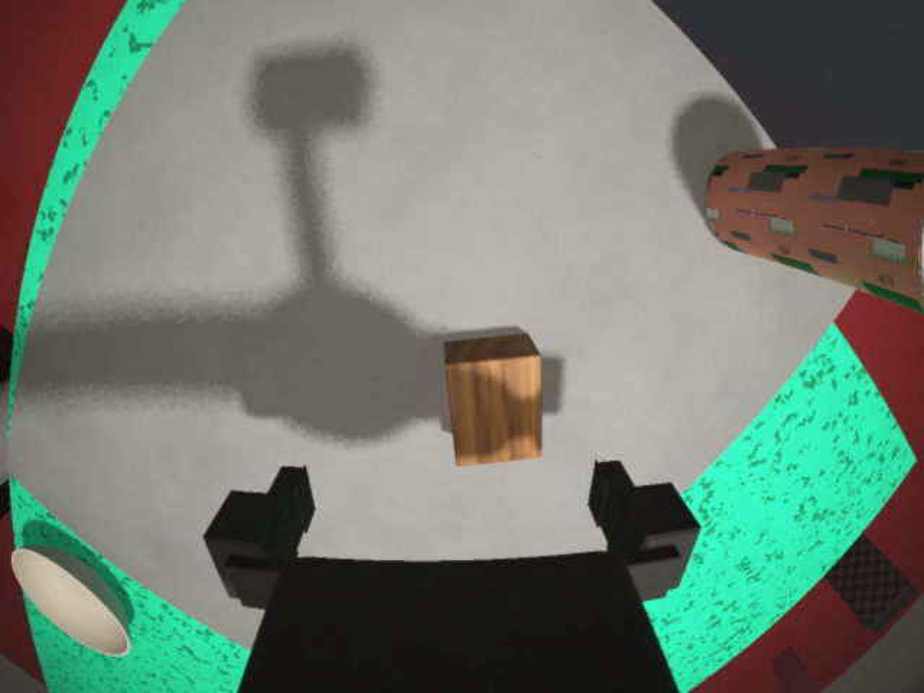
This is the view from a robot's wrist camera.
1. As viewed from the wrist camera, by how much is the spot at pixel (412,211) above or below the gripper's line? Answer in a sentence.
You need 97mm up.
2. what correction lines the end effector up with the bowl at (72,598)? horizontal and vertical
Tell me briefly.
364mm left and 212mm down.
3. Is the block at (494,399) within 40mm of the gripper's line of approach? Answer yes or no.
yes
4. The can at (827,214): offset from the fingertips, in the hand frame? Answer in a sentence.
I'd say 127mm right, 109mm up and 19mm back.
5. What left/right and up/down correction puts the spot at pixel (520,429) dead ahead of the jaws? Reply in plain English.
Needs 31mm right and 4mm up to point at the spot at pixel (520,429).
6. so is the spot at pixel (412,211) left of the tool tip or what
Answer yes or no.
yes
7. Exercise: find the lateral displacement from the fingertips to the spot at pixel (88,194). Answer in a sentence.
I'd say 195mm left.
